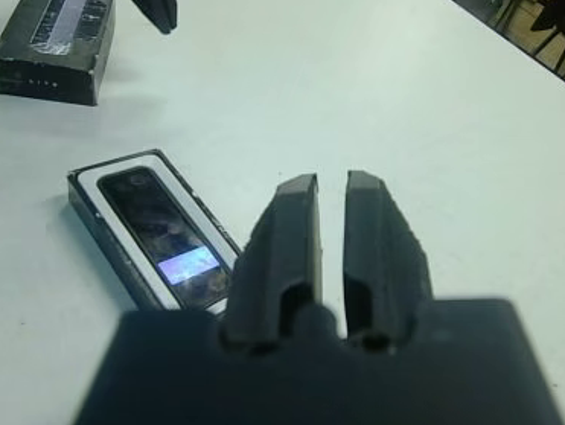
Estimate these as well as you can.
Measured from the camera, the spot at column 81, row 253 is 229 millimeters away.
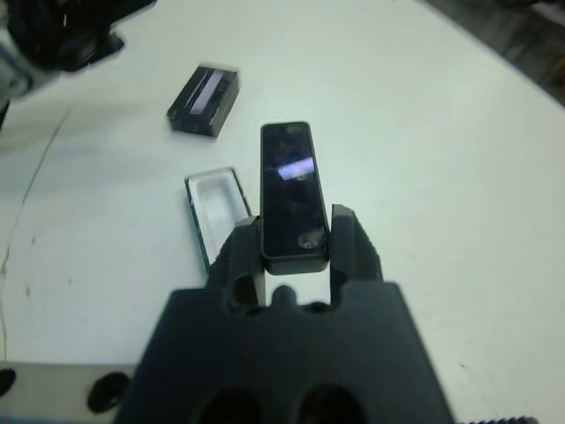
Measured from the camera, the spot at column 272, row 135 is 135 millimeters away.
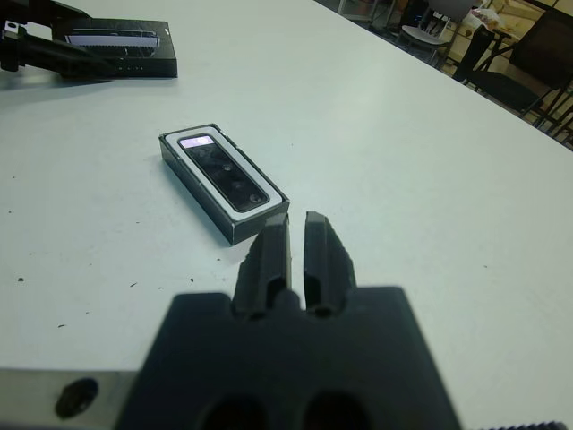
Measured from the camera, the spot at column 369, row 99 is 380 millimeters away.
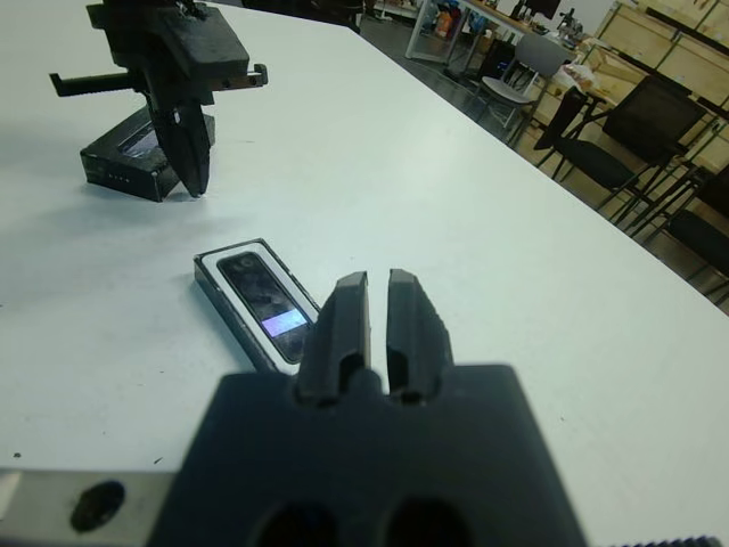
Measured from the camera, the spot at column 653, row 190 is 2296 millimeters away.
